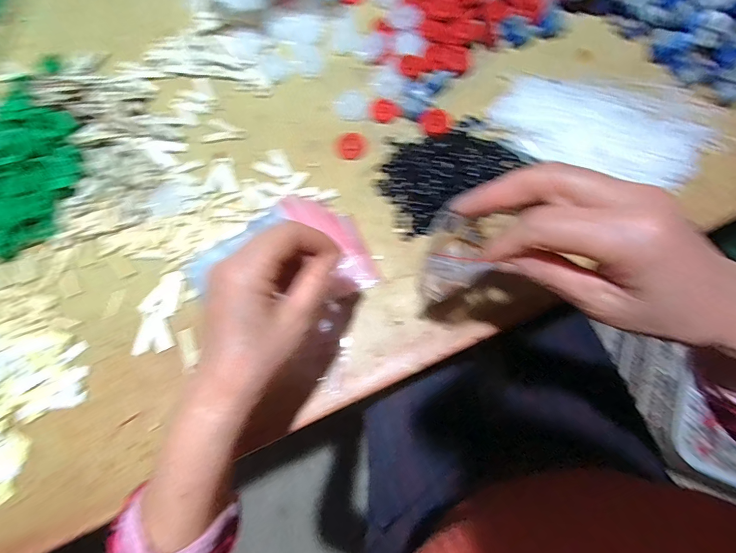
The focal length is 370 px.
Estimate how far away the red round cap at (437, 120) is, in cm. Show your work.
Endpoints: (418, 122), (451, 122)
Real size ≈ 3.6 cm
Apparent size = 451 - 418 = 33 px
Depth = focal length · real size / apparent size = 370 · 3.6 / 33 = 40.4 cm
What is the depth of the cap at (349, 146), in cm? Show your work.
Endpoints: (336, 146), (366, 146)
Real size ≈ 3.4 cm
Apparent size = 366 - 336 = 30 px
Depth = focal length · real size / apparent size = 370 · 3.4 / 30 = 41.9 cm
